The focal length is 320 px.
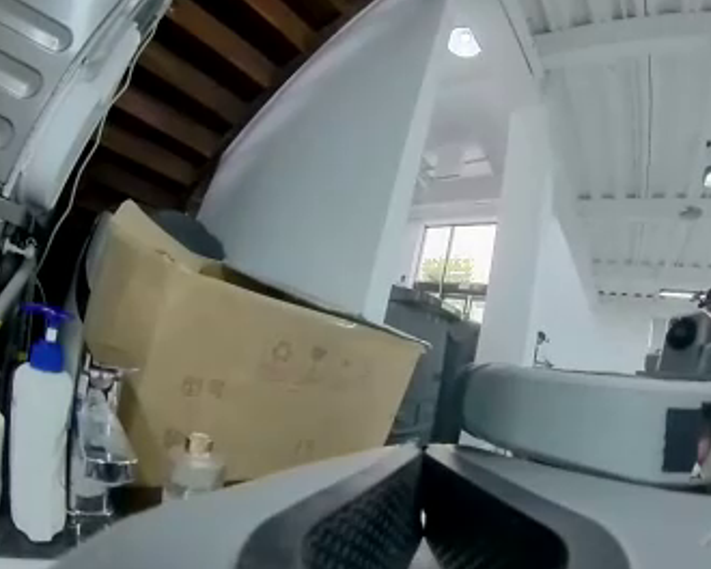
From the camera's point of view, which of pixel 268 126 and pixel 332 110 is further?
pixel 268 126

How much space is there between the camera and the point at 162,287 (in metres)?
0.37

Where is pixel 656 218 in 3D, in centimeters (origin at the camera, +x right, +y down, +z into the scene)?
(289.2, -67.3, 231.1)

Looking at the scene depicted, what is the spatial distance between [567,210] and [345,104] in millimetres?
2564

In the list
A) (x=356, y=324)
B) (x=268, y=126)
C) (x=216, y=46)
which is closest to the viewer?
(x=356, y=324)

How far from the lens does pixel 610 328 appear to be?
170.46 inches

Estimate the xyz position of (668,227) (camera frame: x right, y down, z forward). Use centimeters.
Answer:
(340.7, -66.3, 253.9)

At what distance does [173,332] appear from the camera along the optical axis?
14.58 inches

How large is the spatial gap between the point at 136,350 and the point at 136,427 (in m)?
0.09

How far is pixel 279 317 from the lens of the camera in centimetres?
45.2

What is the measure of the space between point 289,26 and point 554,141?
5.826ft

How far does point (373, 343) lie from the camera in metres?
0.58

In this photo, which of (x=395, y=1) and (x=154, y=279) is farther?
(x=395, y=1)

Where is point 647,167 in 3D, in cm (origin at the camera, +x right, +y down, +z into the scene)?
(244.6, -104.6, 200.0)

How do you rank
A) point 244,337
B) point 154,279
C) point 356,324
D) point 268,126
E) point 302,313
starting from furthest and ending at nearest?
1. point 268,126
2. point 356,324
3. point 302,313
4. point 244,337
5. point 154,279

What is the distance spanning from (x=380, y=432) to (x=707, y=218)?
374.7 cm

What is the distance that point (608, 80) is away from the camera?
147.7 cm

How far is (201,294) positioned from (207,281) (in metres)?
0.02

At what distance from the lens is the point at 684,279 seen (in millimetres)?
3027

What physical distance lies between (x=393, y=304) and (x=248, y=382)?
31.36 inches

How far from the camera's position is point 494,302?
1.54 meters

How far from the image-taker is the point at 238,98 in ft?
5.70

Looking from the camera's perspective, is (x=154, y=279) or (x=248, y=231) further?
(x=248, y=231)
